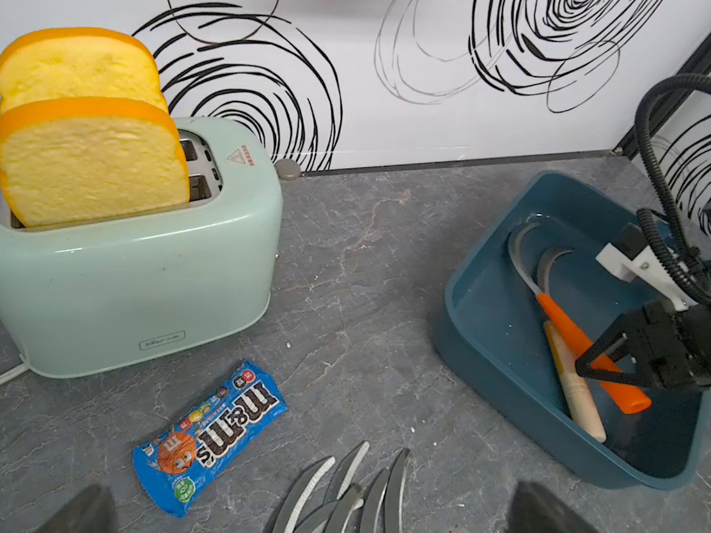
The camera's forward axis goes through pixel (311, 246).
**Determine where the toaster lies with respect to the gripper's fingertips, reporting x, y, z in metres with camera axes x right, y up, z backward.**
-0.138, 0.025, -0.211

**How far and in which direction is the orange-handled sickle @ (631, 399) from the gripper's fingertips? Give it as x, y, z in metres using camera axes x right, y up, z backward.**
0.308, -0.079, -0.316

